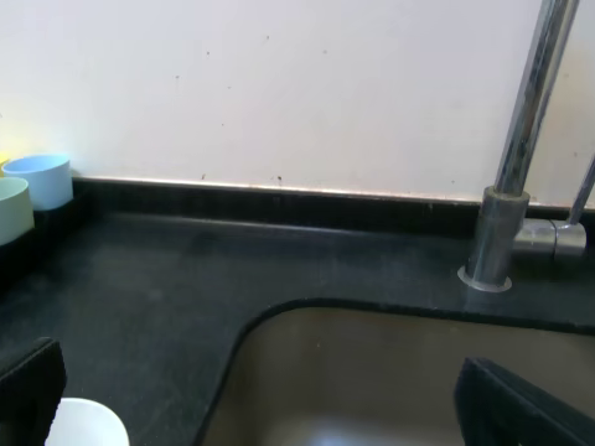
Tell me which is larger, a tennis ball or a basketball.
A basketball is larger than a tennis ball.

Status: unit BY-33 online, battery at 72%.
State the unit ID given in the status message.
BY-33

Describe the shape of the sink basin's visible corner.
The visible corner of the basin is rounded.

Where along the depth axis is the tap at column 516, row 149, counting from the camera, in mm? Digits only.
353

depth of point column 223, row 149
In mm, please. Digits only.
513

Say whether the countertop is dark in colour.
Yes, it is dark.

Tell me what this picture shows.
A dark countertop with a sink and a metal tap is seen from between two black gripper fingers, with some pastel cups at the left and a white round item at the bottom.

